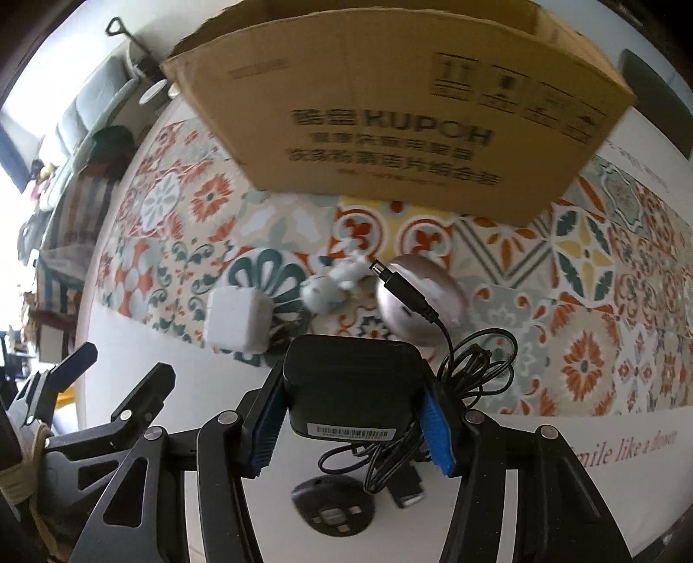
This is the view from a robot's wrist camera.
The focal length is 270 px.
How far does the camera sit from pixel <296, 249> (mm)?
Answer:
205 millimeters.
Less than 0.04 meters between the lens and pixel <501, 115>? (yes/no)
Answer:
no
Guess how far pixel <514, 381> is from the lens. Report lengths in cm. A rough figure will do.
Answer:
It's roughly 16 centimeters from the lens.
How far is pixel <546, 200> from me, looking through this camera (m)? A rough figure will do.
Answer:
The camera is 0.13 meters from pixel <546, 200>.
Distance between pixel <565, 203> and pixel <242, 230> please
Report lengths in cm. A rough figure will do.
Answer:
30 centimeters or so.
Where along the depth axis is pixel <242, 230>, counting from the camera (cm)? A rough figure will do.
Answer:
It's 22 centimeters away.
